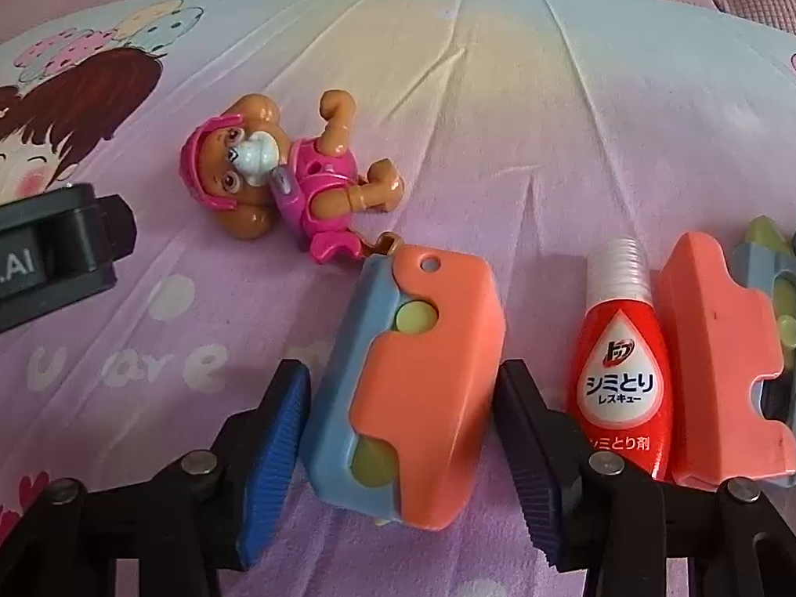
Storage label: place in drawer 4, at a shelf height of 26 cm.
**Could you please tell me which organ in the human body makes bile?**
The liver.

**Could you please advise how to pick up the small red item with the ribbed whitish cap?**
Grip gently, without squeezing hard.

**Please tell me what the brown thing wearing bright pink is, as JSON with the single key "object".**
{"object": "toy dog figure"}

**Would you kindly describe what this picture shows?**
A black gripper is around an orange-and-blue plastic object on a pastel printed fabric, with a toy dog, a small red bottle and a similar orange-and-blue object nearby.

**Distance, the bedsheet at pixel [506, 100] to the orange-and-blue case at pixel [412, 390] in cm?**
13.2

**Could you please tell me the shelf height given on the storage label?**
The shelf height on the label is 26 cm.

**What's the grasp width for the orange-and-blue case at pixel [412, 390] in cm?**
3.8

